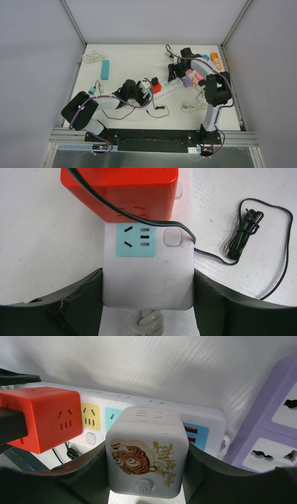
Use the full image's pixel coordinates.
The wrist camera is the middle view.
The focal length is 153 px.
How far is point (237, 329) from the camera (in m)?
0.067
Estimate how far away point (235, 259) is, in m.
0.170
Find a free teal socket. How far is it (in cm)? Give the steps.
Pixel: (136, 239)
Edge pixels: (116, 239), (155, 239)
Size in pixels = 155 - 116 = 39 px
Physical size: about 3.2 cm
Depth = focal length * physical size / size in pixels = 153 * 3.2 / 39 = 12.6 cm
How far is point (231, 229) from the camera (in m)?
0.177
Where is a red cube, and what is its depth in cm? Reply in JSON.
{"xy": [119, 192], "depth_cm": 7.7}
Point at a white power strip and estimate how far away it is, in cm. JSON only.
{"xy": [175, 259], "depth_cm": 12.1}
